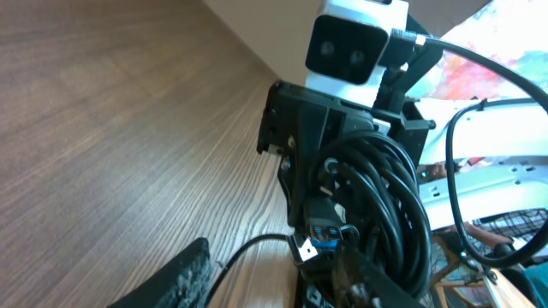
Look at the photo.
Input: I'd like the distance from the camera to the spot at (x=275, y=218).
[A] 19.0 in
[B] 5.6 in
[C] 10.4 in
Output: [A] 19.0 in
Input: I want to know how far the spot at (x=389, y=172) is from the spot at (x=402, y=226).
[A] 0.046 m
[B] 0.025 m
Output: [B] 0.025 m
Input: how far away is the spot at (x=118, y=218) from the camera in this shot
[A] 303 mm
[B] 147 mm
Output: [A] 303 mm
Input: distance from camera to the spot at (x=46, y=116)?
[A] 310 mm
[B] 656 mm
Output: [A] 310 mm
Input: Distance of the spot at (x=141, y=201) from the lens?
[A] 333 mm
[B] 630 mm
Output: [A] 333 mm
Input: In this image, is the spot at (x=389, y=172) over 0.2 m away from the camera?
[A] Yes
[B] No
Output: [B] No
